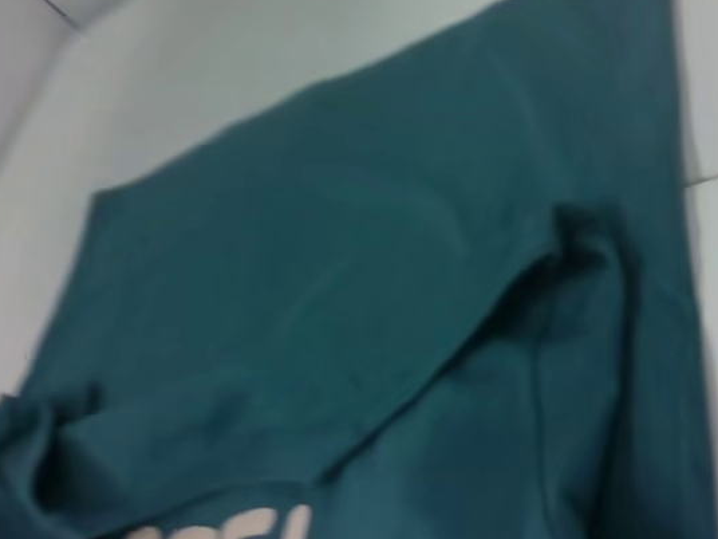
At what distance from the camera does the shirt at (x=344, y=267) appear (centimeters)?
47.8 centimeters
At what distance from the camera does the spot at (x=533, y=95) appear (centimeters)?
45.7 centimeters
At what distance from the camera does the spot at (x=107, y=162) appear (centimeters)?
82.1 centimeters
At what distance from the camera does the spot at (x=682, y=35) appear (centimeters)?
41.1 centimeters
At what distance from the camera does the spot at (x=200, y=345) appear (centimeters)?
52.7 centimeters
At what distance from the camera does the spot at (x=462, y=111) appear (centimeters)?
49.2 centimeters
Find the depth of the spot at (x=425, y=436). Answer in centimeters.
36.7 centimeters
